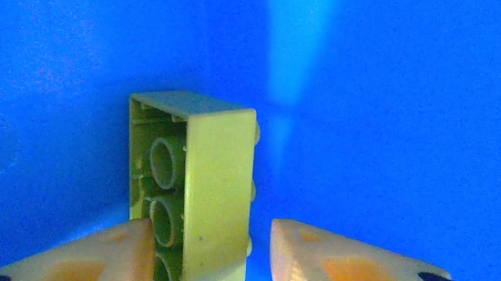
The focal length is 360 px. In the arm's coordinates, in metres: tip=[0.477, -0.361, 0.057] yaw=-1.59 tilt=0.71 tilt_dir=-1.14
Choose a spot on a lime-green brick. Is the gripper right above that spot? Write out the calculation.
Lime-green brick: pixel (212, 175)
Where the gripper would land: (211, 238)
Error right in the image ≈ -0.005 m
Error up in the image ≈ 0.021 m
Image right, in the arm's axes = (cos(yaw), sin(yaw)) = (cos(-1.59), sin(-1.59)) = (-0.019, -1.000)
Image up, in the arm's axes = (-sin(yaw), cos(yaw)) = (1.000, -0.019)
Move = error right * image right + error up * image up = -0.005 * (-0.019, -1.000) + 0.021 * (1.000, -0.019) = (0.021, 0.005) m
New position = tip + move = (0.477, -0.361) + (0.021, 0.005) = (0.498, -0.356) m
Distance to move = sqrt(0.021^2 + 0.005^2) = 0.022 m
Lined up (within 0.02 m)? 0.022 >= 0.02, so no
